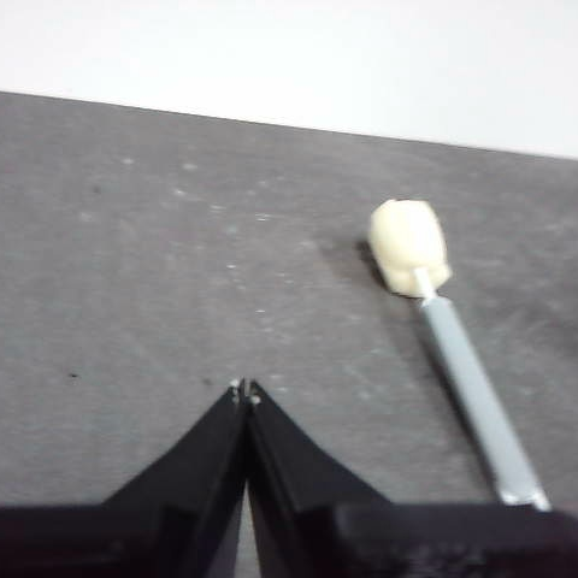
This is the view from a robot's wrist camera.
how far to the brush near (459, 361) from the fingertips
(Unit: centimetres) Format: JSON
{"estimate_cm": 24.1}

